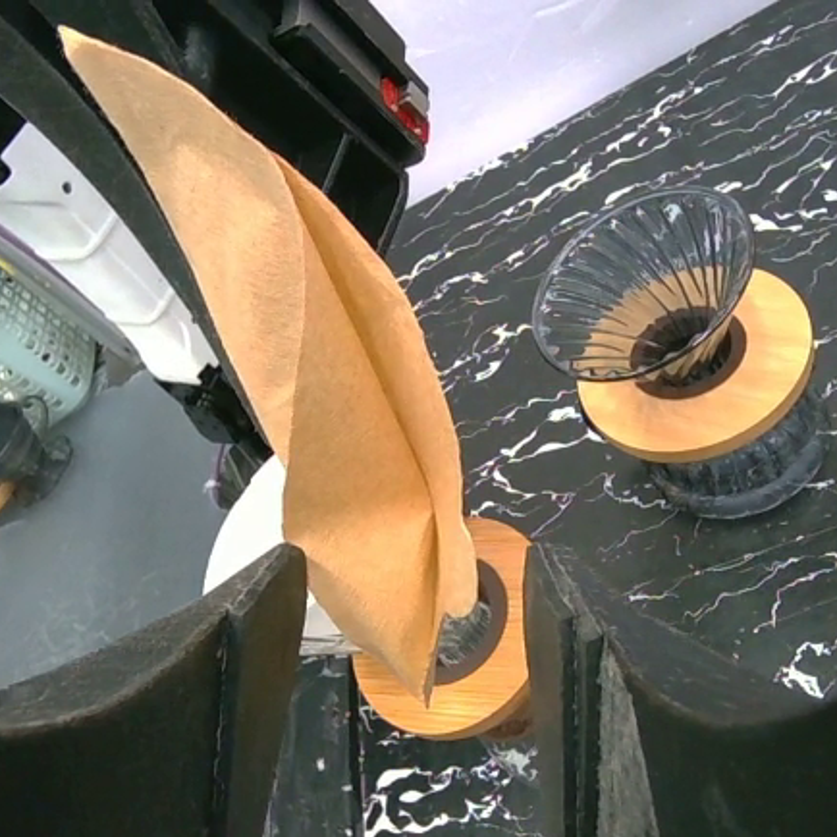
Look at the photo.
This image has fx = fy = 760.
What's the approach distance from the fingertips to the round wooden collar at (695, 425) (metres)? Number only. 0.167
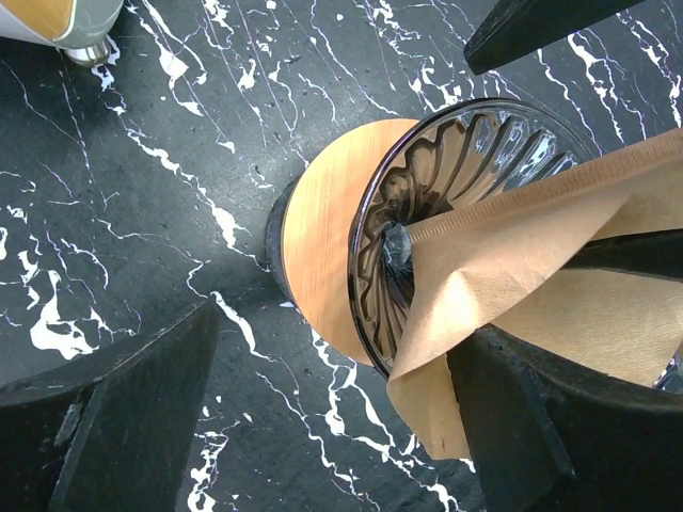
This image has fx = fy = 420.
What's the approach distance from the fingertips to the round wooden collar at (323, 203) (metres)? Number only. 0.060
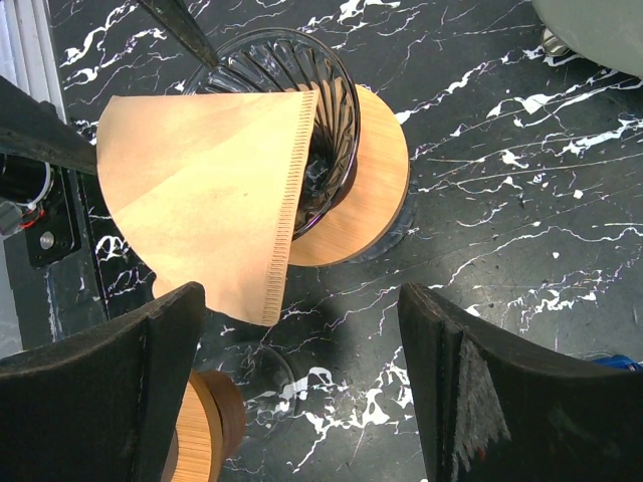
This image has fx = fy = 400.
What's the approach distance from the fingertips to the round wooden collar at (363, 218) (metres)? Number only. 0.076
